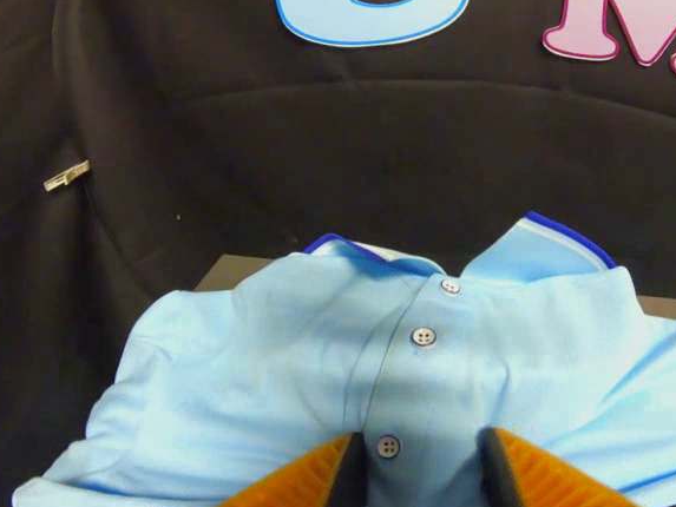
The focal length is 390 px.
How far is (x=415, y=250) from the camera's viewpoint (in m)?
0.74

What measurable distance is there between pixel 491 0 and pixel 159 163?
2.196ft

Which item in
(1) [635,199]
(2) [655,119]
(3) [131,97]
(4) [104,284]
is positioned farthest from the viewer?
(4) [104,284]

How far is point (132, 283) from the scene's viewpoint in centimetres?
80.3

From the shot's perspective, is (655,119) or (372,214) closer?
(655,119)

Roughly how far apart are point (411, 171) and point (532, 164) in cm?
20.4

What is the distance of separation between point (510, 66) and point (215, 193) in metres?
0.59

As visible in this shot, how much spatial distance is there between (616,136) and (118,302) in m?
1.04

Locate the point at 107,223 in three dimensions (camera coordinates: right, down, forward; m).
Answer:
(-0.499, -0.083, 0.720)

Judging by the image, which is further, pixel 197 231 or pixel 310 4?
pixel 197 231

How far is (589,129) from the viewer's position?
1.601ft

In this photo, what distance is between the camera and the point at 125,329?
797 mm

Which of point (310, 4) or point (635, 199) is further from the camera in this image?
point (635, 199)

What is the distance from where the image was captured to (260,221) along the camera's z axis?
30.51 inches

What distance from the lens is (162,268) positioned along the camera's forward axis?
0.83 meters

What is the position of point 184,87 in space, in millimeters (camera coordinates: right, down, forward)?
(-290, -337, 595)

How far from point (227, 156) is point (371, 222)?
0.31 m

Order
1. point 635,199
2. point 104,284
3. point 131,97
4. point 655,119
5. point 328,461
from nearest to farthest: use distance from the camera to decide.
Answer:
point 328,461, point 655,119, point 635,199, point 131,97, point 104,284

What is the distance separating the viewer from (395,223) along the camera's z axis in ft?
2.32

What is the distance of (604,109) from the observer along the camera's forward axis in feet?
1.50

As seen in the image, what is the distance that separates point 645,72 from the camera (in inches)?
15.16

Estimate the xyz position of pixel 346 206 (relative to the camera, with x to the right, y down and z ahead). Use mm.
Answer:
(13, -98, 708)

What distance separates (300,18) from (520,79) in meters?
0.35
